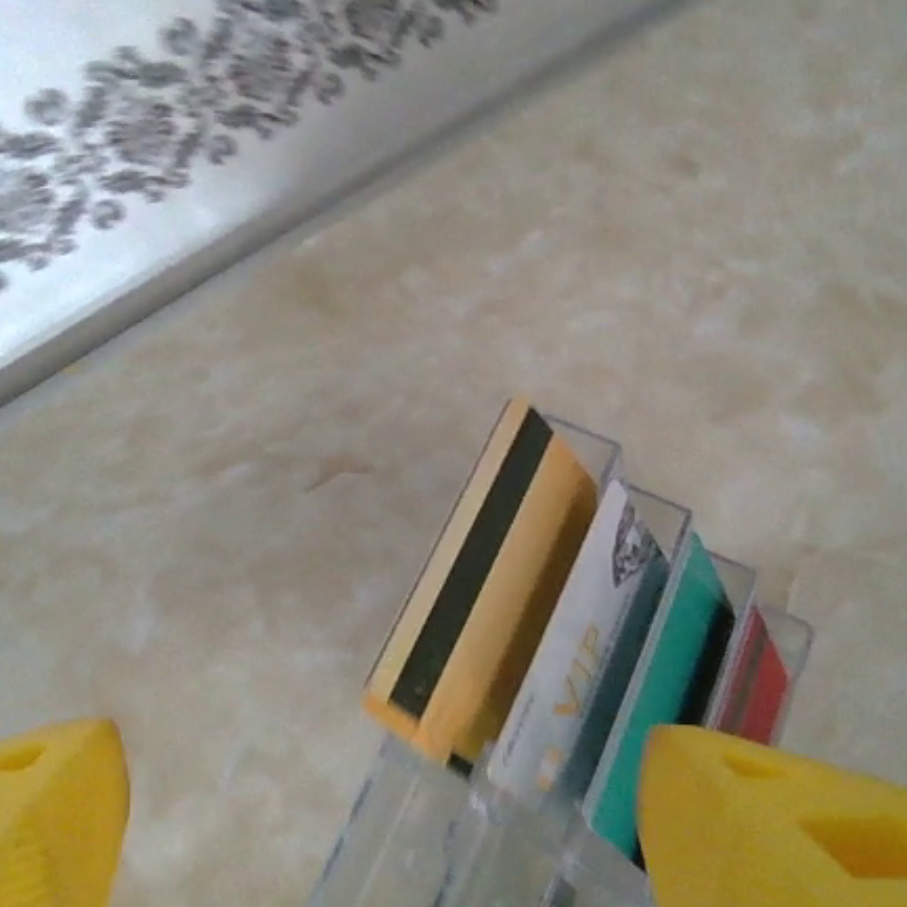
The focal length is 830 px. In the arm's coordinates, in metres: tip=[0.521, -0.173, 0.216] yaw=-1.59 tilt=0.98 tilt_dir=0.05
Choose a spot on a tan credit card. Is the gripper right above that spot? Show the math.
Tan credit card: pixel (453, 665)
Where the gripper would land: (433, 851)
Offset right in the image ≈ 0.007 m
Offset up in the image ≈ 0.040 m
Image right, in the arm's axes = (cos(yaw), sin(yaw)) = (cos(-1.59), sin(-1.59)) = (-0.019, -1.000)
Image up, in the arm's axes = (-sin(yaw), cos(yaw)) = (1.000, -0.019)
Move = offset right × image right + offset up × image up = 0.007 × (-0.019, -1.000) + 0.040 × (1.000, -0.019) = (0.040, -0.008) m
New position = tip + move = (0.521, -0.173) + (0.040, -0.008) = (0.561, -0.181) m
Length of the move = √(0.040² + (-0.008)²) = 0.041 m
Lined up (within 0.02 m)? 0.041 ≥ 0.02, so no
